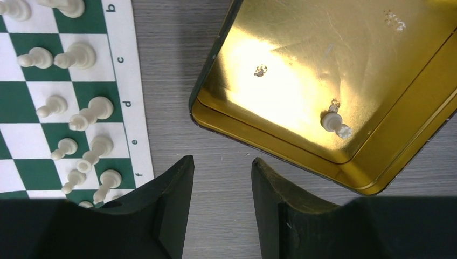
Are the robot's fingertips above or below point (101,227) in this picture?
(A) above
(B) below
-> A
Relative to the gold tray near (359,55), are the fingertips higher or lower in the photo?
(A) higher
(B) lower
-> B
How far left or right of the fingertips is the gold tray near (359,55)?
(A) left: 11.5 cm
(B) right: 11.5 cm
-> B
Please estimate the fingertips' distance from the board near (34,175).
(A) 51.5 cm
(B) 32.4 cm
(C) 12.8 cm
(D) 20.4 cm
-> D
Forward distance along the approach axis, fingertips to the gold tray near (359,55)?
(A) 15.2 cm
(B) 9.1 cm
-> B
